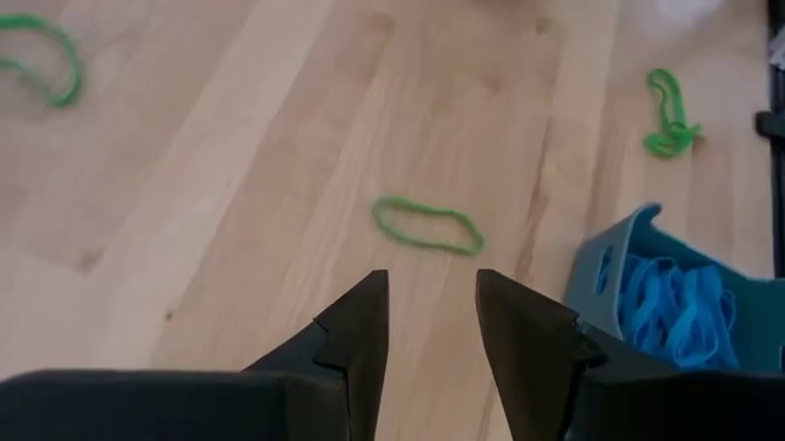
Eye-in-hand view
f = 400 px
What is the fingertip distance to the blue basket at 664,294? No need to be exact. approximately 0.22 m
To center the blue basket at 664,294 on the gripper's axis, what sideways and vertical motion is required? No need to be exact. 0.16 m to the right; 0.07 m down
